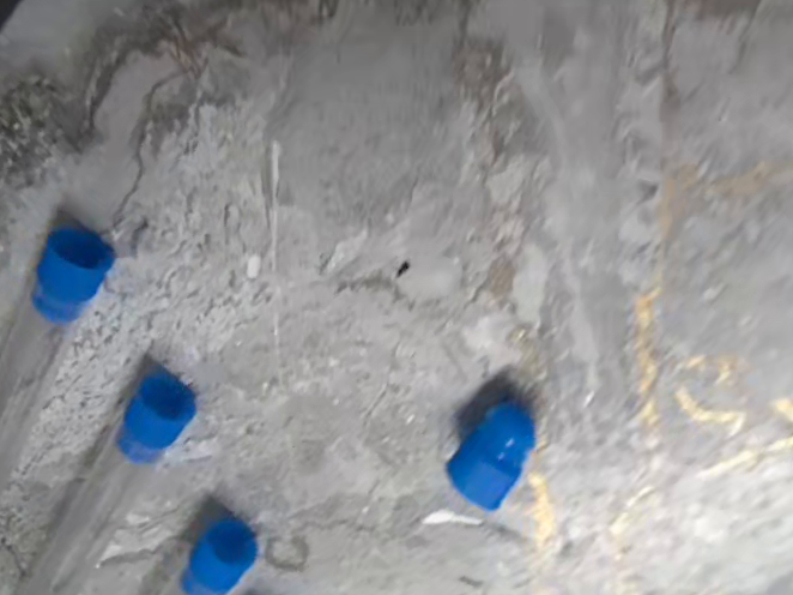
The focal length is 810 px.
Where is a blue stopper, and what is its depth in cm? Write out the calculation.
Position in the image: (492, 456)
Edge pixels: (463, 497), (527, 413)
Size in pixels = √((527 − 463)² + (497 − 413)²) = 106 px
True size ≈ 2.4 cm
Depth = focal length × true size / size in pixels = 810 × 2.4 / 106 = 18.3 cm
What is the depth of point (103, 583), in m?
0.251
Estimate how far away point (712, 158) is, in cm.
16.8
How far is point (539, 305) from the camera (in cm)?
18.7
